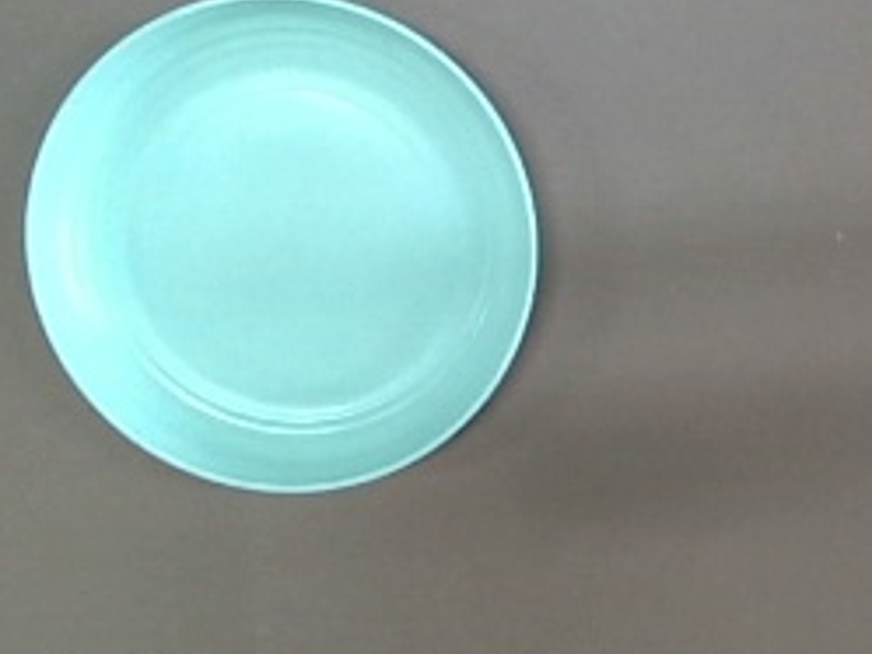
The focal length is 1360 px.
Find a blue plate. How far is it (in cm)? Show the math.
Location: (278, 204)
Edges: (26, 243), (537, 243)
Span in the image = 537 - 26 = 511 px
Physical span ≈ 20.0 cm
Depth = focal length × physical span / span in the image = 1360 × 20.0 / 511 = 53.2 cm
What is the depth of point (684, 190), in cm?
55.0
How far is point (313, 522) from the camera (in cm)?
56.8
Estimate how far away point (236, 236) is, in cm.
54.7
